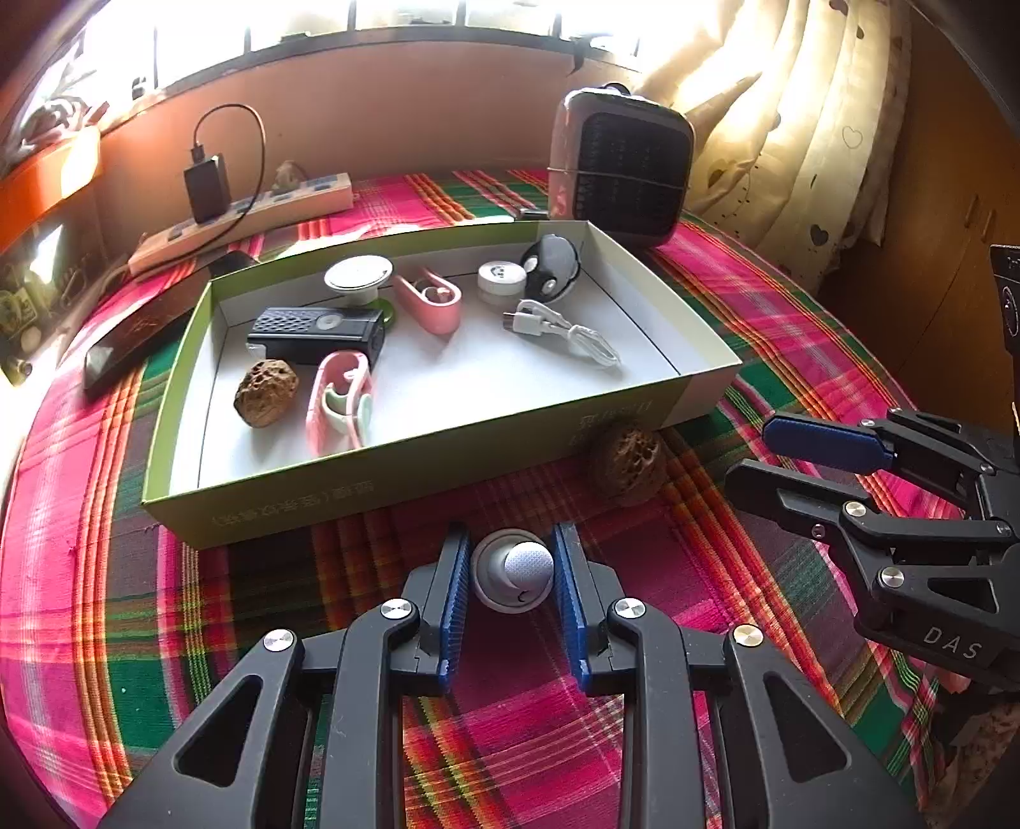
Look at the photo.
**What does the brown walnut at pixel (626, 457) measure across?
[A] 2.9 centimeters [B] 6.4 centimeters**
[A]

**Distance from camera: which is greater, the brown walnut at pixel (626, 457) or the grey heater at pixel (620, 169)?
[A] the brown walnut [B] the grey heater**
[B]

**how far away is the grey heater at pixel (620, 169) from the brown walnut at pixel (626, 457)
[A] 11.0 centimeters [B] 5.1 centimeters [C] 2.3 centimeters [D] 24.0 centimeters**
[D]

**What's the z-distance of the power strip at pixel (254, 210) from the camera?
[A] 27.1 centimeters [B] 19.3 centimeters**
[A]

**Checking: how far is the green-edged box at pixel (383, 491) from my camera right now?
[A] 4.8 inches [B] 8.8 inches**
[A]

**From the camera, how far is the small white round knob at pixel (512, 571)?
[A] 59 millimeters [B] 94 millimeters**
[B]

